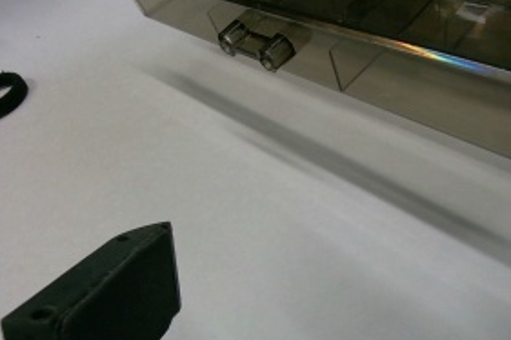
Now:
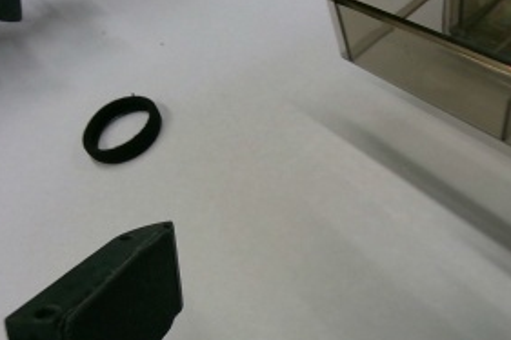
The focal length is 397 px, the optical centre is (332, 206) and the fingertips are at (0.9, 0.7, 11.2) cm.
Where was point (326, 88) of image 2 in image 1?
[157, 50]
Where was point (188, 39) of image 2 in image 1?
[60, 30]
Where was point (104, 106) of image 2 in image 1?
out of view
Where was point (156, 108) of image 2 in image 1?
[23, 81]
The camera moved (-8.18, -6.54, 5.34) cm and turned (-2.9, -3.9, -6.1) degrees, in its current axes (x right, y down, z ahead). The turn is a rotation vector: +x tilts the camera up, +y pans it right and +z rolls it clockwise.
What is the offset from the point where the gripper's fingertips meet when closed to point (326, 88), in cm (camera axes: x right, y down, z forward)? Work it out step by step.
Match in image 1: (157, 50)
Lens distortion: small
Without the rotation = (157, 50) rotated by (2.9, 3.9, 6.1) degrees = (203, 14)
Shift in x = 203 - 326 = -123 px
Pixels from centre = 203 - 332 = -129 px
Depth = (focal length · move right - pixels from centre · move ahead) / shift = (397 · (-8.18) - (-129) · 5.34) / (-123) = (-3247.46 - (-688.86)) / (-123) = -2558.6 / (-123) = 20.8 cm
Right of the camera = (x - centre x) · depth / focal length = (326 - 332) · 20.8 / 397 = -0.3 cm
Down from the camera = (y - centre y) · depth / focal length = (88 - 206) · 20.8 / 397 = -6.2 cm
From the fingertips = (right, down, depth) - fingertips = (-0.3, -6.2, 20.8) - (0.9, 0.7, 11.2) = (-1.2, -6.9, 9.6) cm
Would the fingertips close on that exact spot? no
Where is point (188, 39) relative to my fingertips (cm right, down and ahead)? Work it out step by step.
Match in image 1: (60, 30)
Lens distortion: small
Without the rotation = (60, 30) rotated by (2.9, 3.9, 6.1) degrees = (112, -13)
Shift in x = 112 - 188 = -76 px
Pixels from centre = 112 - 332 = -220 px
Depth = (focal length · move right - pixels from centre · move ahead) / shift = (397 · (-8.18) - (-220) · 5.34) / (-76) = (-3247.46 - (-1174.8)) / (-76) = -2072.66 / (-76) = 27.3 cm
Right of the camera ≈ -10.0 cm
Down from the camera ≈ -11.7 cm
From the fingertips = (right, down, depth) - fingertips = (-10.0, -11.7, 27.3) - (0.9, 0.7, 11.2) = (-10.9, -12.4, 16.1) cm
Would the fingertips close on that exact spot? no
